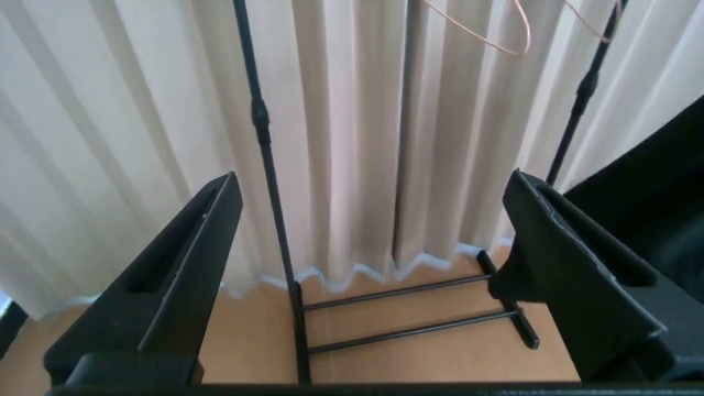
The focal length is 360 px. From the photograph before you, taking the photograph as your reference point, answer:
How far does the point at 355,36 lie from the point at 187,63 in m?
0.406

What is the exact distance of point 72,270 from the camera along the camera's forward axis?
48.94 inches

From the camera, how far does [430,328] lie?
1.224 meters

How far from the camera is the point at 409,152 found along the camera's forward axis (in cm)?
105.3

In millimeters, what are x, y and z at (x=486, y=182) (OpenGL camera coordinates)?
(476, 49, -1250)

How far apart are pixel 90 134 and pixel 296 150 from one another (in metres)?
0.530

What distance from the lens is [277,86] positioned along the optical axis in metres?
0.912

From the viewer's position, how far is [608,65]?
992 mm

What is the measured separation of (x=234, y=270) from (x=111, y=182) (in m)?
0.509

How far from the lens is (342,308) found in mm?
1309

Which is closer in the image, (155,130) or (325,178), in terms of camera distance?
(155,130)

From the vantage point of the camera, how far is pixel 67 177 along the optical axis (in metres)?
1.001

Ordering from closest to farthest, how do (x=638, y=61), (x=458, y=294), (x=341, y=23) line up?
1. (x=341, y=23)
2. (x=638, y=61)
3. (x=458, y=294)

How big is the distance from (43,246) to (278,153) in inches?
33.42

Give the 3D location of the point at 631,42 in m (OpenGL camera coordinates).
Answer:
(0.744, 0.405, -0.945)

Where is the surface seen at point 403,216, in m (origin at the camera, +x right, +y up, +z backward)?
(0.179, -0.066, -1.208)

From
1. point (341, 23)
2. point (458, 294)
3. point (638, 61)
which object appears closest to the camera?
point (341, 23)

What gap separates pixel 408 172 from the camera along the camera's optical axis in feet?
3.608

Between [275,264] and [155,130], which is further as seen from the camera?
[275,264]

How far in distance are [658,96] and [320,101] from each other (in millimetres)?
1024

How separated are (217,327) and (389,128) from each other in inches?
36.31

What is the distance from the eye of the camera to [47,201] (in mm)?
1045
